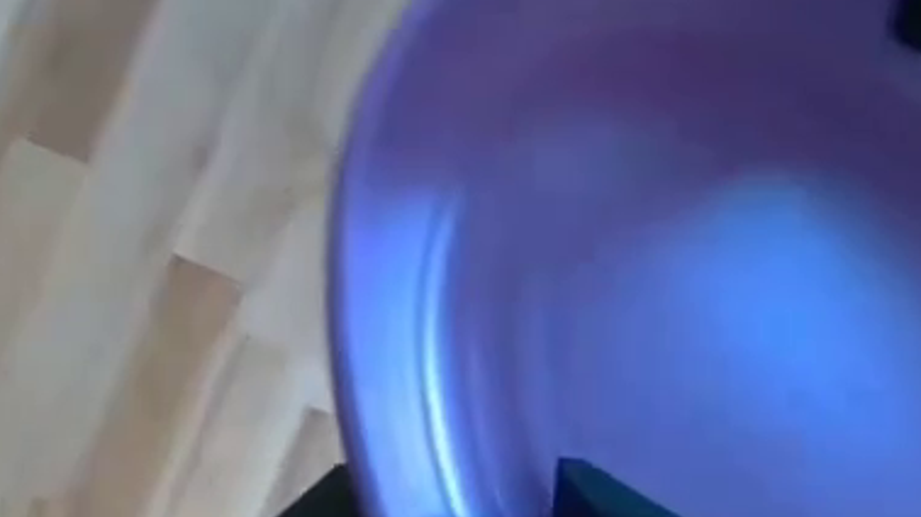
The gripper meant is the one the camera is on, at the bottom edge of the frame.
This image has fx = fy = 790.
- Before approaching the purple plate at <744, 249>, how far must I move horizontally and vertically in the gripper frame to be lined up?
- right by 5.7 centimetres / up by 2.3 centimetres
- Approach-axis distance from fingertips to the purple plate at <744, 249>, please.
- about 5.4 centimetres
